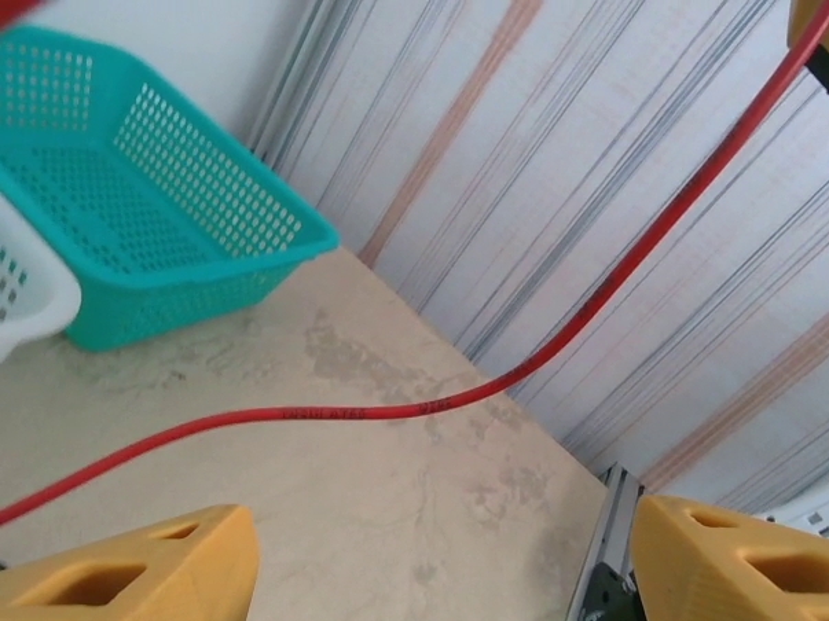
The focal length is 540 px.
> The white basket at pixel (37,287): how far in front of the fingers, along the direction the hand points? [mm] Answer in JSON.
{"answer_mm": 205}
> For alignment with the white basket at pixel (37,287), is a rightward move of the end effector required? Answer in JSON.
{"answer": false}
